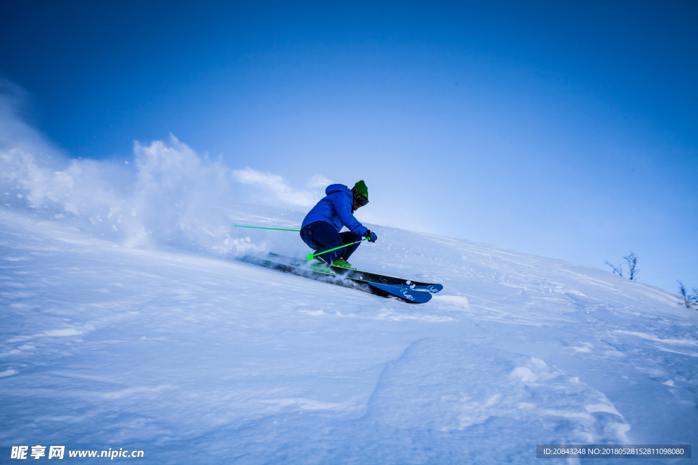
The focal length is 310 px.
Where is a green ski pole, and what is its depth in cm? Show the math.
Location: (263, 228)
Edge pixels: (232, 225), (300, 230)
Span in pixels = √((300 − 232)² + (230 − 225)²) = 68 px
Actual span ≈ 72.1 cm
Distance from the camera = focal length × actual span ÷ span in pixels = 310 × 72.1 ÷ 68 = 328.7 cm
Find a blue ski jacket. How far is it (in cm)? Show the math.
Location: (336, 210)
Edge pixels: (317, 202), (368, 229)
Span in pixels = √((368 − 317)² + (229 − 202)²) = 58 px
Actual span ≈ 49.8 cm
Distance from the camera = focal length × actual span ÷ span in pixels = 310 × 49.8 ÷ 58 = 266.2 cm
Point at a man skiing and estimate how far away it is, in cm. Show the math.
Location: (335, 221)
Edge pixels: (322, 263), (359, 180)
Span in pixels = √((359 − 322)² + (263 − 180)²) = 91 px
Actual span ≈ 78.4 cm
Distance from the camera = focal length × actual span ÷ span in pixels = 310 × 78.4 ÷ 91 = 267.1 cm
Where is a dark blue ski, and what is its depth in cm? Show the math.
Location: (342, 280)
Edge pixels: (238, 258), (430, 298)
Span in pixels = √((430 − 238)² + (298 − 258)²) = 196 px
Actual span ≈ 155.8 cm
Distance from the camera = focal length × actual span ÷ span in pixels = 310 × 155.8 ÷ 196 = 246.4 cm
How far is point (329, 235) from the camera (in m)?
2.617
